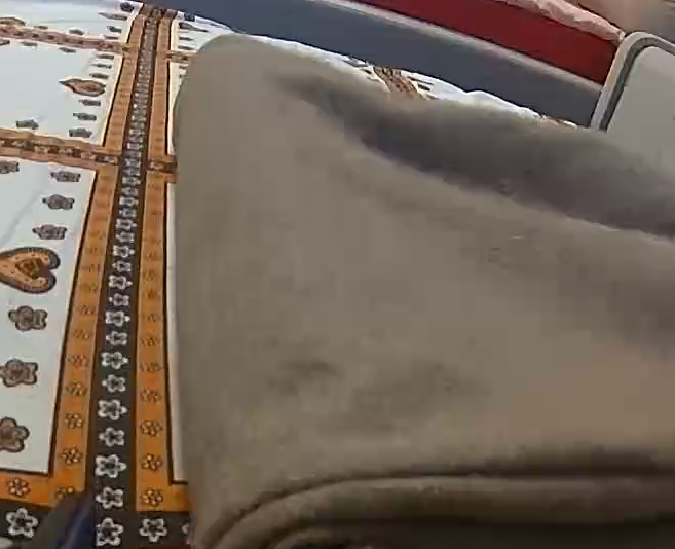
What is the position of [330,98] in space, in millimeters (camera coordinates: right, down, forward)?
(-1, -62, 268)

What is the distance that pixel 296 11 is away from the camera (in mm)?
1133

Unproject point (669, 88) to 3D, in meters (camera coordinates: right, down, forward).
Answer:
(0.574, -0.316, 1.191)

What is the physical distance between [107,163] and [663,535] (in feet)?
0.836

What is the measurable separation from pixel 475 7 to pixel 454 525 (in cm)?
125.3

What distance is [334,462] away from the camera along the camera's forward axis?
0.126 metres

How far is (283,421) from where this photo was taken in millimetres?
139

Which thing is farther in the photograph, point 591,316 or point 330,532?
point 591,316

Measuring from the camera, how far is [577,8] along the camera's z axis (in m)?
1.380

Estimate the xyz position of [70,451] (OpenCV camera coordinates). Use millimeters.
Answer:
(-63, 42, 170)

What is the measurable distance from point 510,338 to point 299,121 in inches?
4.09

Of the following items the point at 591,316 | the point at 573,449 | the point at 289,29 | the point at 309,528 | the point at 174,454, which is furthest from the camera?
the point at 289,29

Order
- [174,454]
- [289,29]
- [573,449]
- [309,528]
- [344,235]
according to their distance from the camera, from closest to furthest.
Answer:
[309,528] < [573,449] < [174,454] < [344,235] < [289,29]

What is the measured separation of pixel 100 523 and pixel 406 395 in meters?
0.072

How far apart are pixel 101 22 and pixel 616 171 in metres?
0.394

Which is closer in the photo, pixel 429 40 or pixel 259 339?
pixel 259 339

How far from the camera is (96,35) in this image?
0.492 meters

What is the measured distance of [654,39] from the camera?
127.3cm

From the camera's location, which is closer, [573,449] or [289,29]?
[573,449]

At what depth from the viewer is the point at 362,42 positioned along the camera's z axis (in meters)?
1.180

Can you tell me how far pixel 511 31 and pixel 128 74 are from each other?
3.304ft

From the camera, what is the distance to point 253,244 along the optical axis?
0.625 ft

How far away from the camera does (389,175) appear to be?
0.253 m
